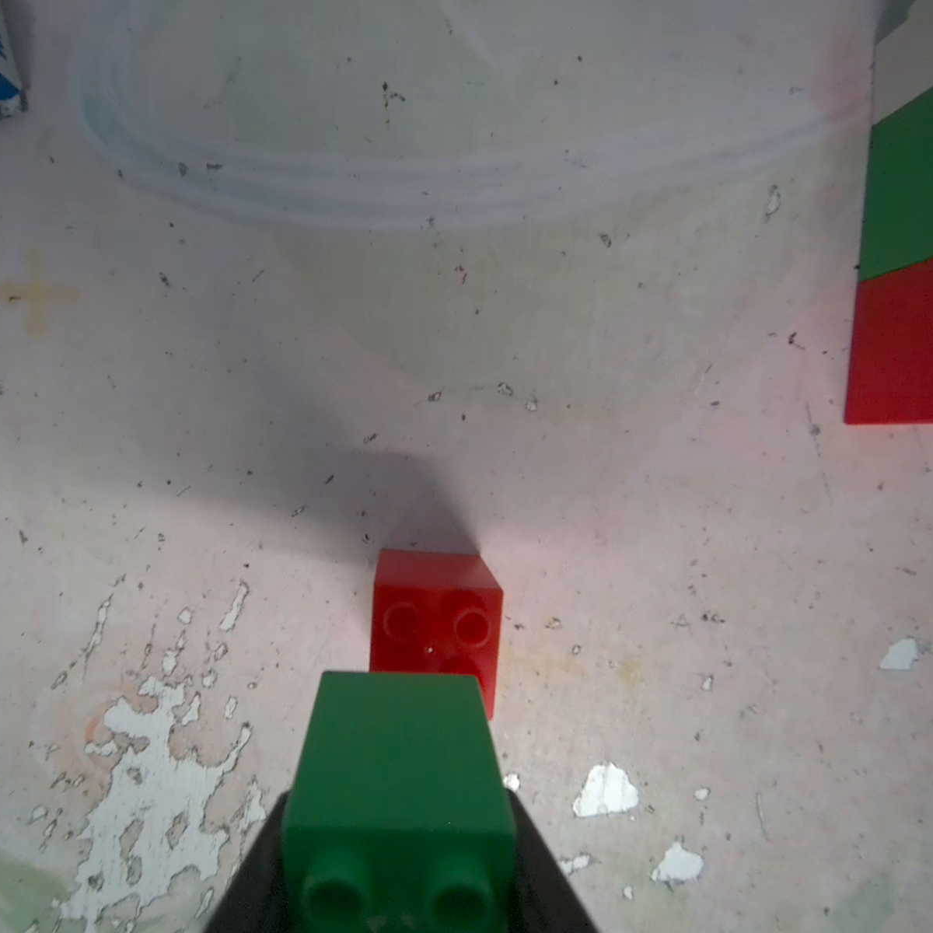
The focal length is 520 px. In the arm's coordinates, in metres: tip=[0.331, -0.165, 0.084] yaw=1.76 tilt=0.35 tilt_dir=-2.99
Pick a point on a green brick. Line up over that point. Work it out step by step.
Green brick: pixel (397, 776)
Where the gripper would land: (396, 796)
Gap right in the image: about 0.000 m
Gap up in the image: about 0.015 m
Image right, in the arm's axes = (cos(yaw), sin(yaw)) = (cos(1.76), sin(1.76)) = (-0.188, 0.982)
Image up, in the arm's axes = (-sin(yaw), cos(yaw)) = (-0.982, -0.188)
Move = gap right * image right + gap up * image up = 0.000 * (-0.188, 0.982) + 0.015 * (-0.982, -0.188) = (-0.015, -0.003) m
New position = tip + move = (0.331, -0.165) + (-0.015, -0.003) = (0.316, -0.168) m
Distance to move = sqrt((-0.015)^2 + (-0.003)^2) = 0.015 m
Lined up to begin with (within 0.02 m)? 0.015 < 0.02, so yes
